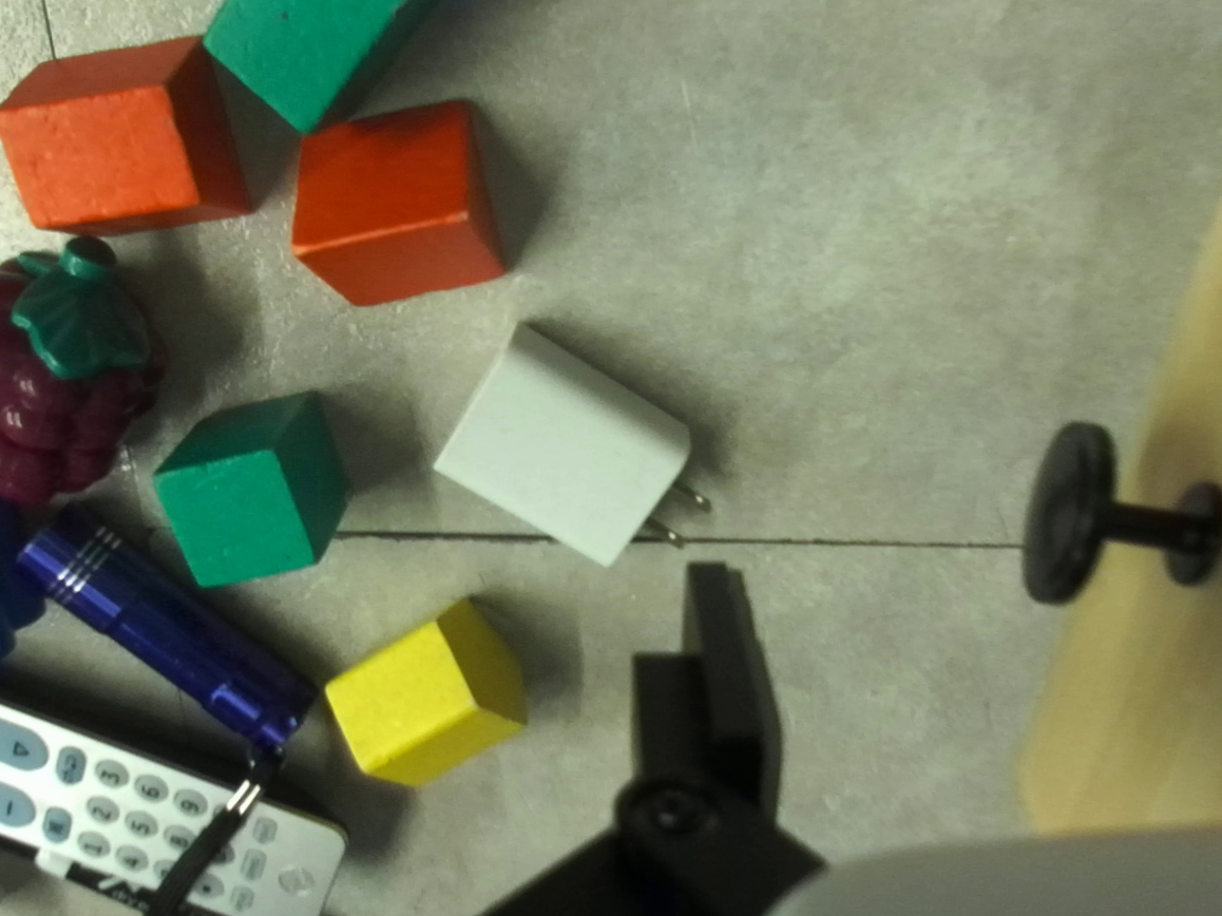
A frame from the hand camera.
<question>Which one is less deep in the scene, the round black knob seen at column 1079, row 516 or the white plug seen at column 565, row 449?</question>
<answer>The round black knob, by the look of it.</answer>
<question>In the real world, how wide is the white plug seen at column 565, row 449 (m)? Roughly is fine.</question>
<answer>That'd be about 0.05 meters.</answer>
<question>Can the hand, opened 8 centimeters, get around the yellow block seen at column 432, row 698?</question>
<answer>Yes.</answer>
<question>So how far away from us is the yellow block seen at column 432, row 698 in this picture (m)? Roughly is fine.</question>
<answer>Maybe 0.30 meters.</answer>
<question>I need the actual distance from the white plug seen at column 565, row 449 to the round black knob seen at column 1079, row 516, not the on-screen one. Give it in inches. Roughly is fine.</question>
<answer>The distance is about 5 inches.</answer>
